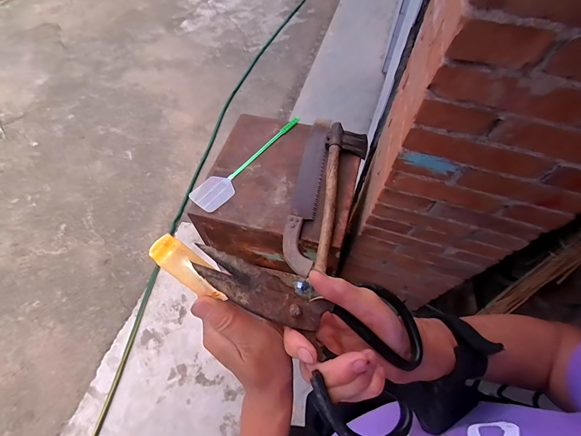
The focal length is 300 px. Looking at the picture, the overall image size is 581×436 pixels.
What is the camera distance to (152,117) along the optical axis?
204.0 cm

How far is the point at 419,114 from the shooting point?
1.641 feet

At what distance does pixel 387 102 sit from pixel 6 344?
1856 millimetres

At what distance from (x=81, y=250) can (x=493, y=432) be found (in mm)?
1815

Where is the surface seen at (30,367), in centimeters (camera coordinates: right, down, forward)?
(-112.8, 64.5, 131.1)

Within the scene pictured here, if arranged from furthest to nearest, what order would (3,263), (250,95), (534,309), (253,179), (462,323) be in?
(250,95), (3,263), (534,309), (253,179), (462,323)

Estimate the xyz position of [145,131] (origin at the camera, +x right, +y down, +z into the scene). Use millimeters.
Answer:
(-951, -571, 1970)

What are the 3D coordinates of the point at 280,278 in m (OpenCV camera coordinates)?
(-0.034, 0.207, 1.052)

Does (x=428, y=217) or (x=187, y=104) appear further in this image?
(x=187, y=104)

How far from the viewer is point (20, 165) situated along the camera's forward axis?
5.944 ft

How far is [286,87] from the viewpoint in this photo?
7.075 ft

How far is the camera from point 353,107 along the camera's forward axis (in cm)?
187.7

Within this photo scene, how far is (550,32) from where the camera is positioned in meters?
0.353

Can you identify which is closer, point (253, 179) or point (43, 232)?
point (253, 179)

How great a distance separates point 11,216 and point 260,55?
1931 mm

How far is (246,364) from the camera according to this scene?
222 millimetres

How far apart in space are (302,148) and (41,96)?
2.215 m

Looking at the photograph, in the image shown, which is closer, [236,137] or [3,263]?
[236,137]

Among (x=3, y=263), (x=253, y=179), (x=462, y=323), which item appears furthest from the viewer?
(x=3, y=263)

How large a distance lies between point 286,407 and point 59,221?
189.5 centimetres

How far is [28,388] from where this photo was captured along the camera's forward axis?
1273 millimetres

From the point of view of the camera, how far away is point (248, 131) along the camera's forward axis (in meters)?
1.000

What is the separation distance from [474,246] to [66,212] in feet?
6.377
